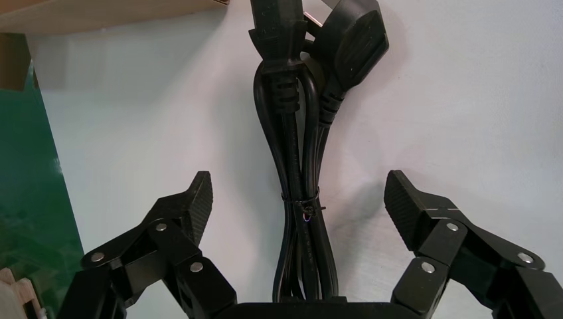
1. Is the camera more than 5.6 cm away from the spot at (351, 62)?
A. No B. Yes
B
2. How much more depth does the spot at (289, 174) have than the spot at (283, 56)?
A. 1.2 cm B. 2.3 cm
B
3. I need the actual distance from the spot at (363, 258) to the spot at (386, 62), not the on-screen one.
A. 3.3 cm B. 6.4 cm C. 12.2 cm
C
